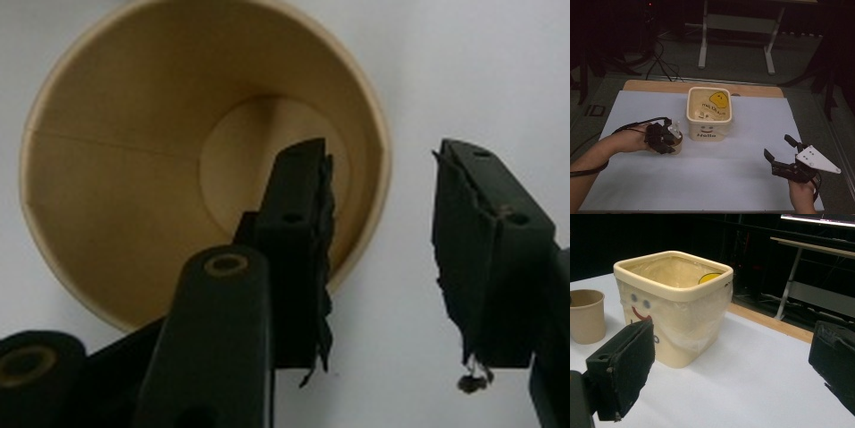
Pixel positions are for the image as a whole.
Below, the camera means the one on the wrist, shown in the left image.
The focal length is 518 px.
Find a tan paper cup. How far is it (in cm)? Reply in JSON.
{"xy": [138, 155], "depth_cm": 14.5}
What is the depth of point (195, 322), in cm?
6.1
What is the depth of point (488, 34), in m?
0.180
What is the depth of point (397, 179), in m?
0.181
